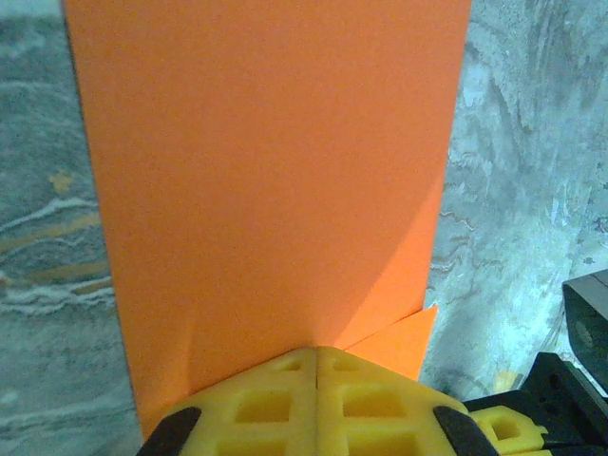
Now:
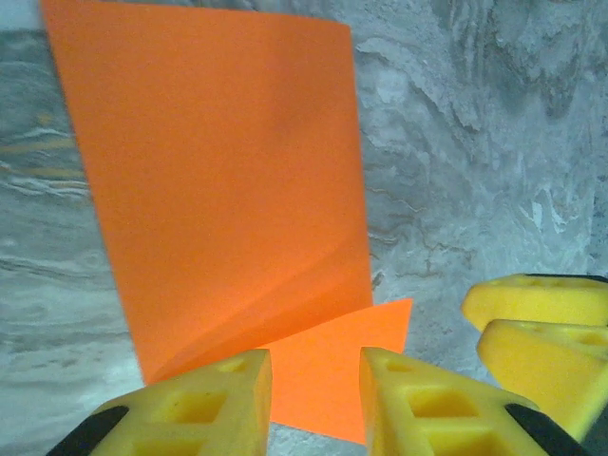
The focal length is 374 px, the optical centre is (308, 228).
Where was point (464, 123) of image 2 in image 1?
[523, 124]
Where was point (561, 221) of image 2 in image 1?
[567, 215]
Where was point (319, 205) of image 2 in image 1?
[394, 243]
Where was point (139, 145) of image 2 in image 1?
[205, 204]
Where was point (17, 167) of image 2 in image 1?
[19, 273]
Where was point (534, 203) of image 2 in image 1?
[554, 201]
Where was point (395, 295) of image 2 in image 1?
[442, 324]
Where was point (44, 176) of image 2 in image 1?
[64, 278]
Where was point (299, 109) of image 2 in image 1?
[391, 125]
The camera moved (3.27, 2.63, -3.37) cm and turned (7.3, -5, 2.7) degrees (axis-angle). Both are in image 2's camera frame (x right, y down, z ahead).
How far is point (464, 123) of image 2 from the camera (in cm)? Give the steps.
Match in image 1: (523, 124)
Lens distortion: small
Without the rotation = (523, 124) rotated by (-7.3, 5, -2.7) degrees = (557, 159)
Disparity in x = 557 - 464 = 93 px
Pixels from centre = 557 - 308 = 249 px
Depth = (focal length × move right - pixels from centre × move ahead) / disparity = (374 × 3.27 - 249 × (-3.37)) / 93 = (1222.98 - (-839.13)) / 93 = 2062.11 / 93 = 22.2 cm
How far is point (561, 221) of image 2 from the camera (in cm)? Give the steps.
Match in image 1: (567, 215)
Lens distortion: small
Without the rotation = (567, 215) rotated by (-7.3, 5, -2.7) degrees = (619, 250)
Disparity in x = 619 - 561 = 58 px
Pixels from centre = 619 - 308 = 311 px
Depth = (focal length × move right - pixels from centre × move ahead) / disparity = (374 × 3.27 - 311 × (-3.37)) / 58 = (1222.98 - (-1048.07)) / 58 = 2271.05 / 58 = 39.2 cm
